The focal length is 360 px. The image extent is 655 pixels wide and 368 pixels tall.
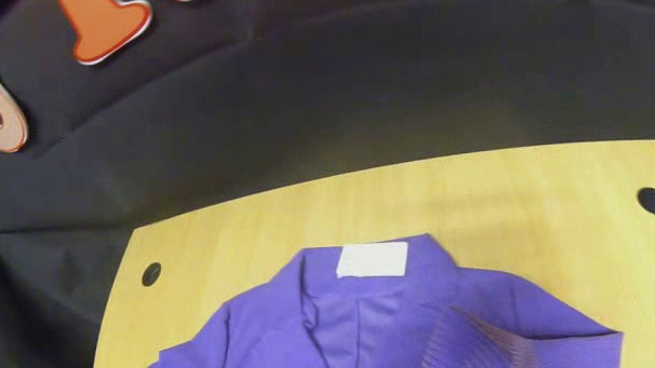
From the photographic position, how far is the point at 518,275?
33.6cm

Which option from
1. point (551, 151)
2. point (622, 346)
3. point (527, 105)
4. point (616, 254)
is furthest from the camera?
point (551, 151)

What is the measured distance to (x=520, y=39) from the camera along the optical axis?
297mm

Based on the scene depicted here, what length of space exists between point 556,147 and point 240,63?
465 millimetres

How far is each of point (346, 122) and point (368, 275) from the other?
22.0cm

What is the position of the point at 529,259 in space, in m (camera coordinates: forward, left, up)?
(0.346, -0.233, -0.092)

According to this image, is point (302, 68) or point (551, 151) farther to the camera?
point (551, 151)

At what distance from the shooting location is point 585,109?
1.237 ft

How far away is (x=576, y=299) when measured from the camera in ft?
0.934

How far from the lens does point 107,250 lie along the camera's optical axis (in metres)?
0.738

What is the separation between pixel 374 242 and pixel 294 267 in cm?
11.2

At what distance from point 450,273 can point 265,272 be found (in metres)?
0.260

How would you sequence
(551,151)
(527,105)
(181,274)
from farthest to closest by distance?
(181,274) > (551,151) > (527,105)

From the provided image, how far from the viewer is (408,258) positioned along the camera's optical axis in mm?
398

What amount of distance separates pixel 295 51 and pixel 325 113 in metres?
0.113

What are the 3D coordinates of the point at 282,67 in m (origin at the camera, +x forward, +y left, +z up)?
(0.357, 0.053, 0.144)

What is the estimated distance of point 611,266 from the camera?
294 millimetres

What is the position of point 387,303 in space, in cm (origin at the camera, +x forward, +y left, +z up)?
(36.5, -6.5, -15.2)

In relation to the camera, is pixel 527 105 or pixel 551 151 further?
pixel 551 151

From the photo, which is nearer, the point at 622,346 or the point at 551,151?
the point at 622,346

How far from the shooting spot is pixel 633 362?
0.201m

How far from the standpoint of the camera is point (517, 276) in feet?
1.076

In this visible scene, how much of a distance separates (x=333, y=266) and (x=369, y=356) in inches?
5.67
